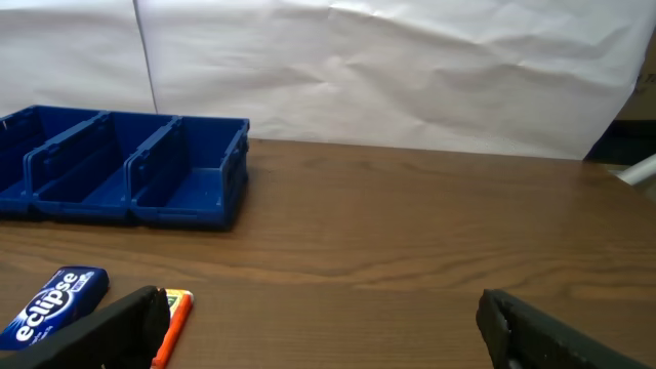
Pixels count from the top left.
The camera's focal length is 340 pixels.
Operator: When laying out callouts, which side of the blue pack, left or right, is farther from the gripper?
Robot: left
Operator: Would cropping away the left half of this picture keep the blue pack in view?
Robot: no
